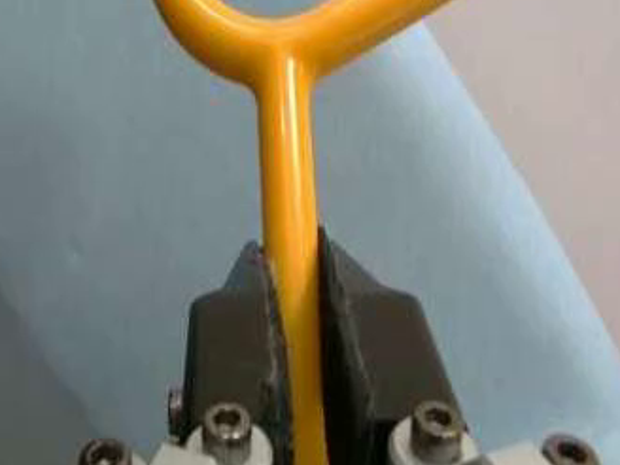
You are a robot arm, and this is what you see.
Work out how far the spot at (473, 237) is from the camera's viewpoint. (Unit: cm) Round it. 48
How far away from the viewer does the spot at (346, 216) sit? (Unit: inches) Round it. 19
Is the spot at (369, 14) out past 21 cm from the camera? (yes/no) no
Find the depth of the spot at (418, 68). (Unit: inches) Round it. 19
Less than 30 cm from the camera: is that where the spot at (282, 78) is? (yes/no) yes
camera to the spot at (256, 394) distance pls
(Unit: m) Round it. 0.09
